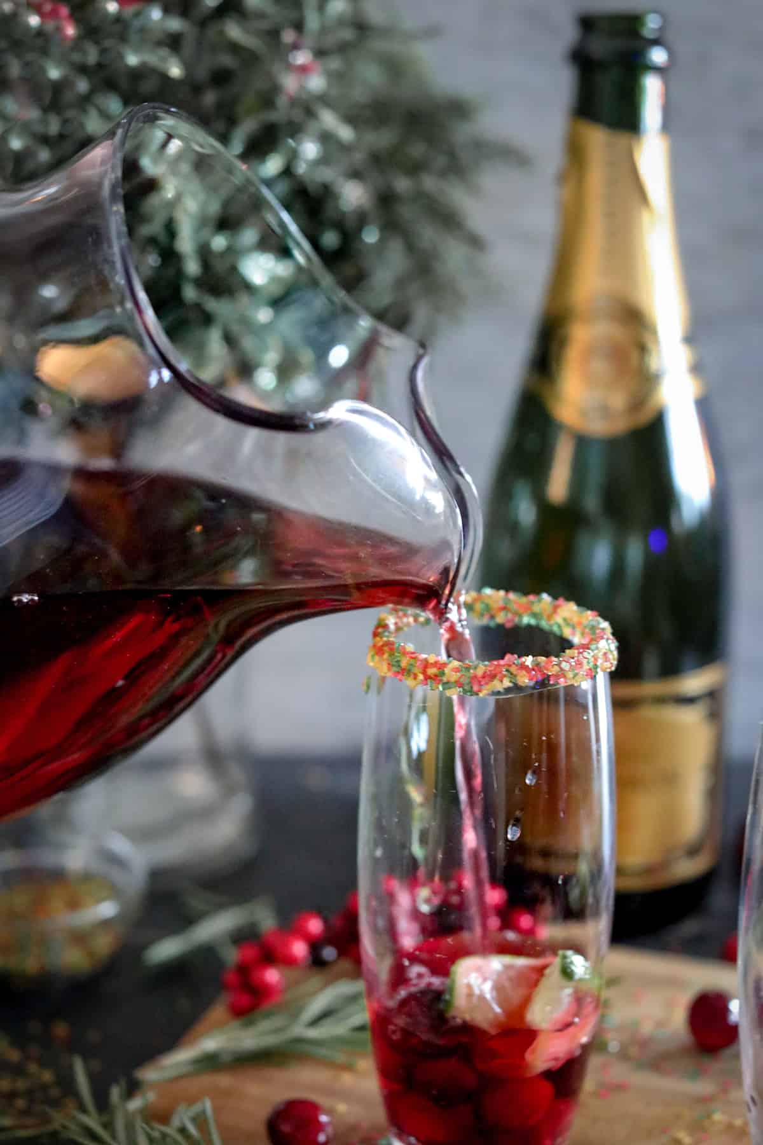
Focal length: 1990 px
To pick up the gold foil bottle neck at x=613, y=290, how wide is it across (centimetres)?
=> 5 cm.
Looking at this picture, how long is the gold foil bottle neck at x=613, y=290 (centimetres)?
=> 10 cm.
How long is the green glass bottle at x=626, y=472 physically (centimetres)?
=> 31 cm.
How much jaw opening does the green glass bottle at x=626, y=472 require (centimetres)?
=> 7 cm.
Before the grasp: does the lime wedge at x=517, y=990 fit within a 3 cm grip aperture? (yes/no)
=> Yes.
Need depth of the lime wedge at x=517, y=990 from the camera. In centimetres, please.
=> 46 cm.
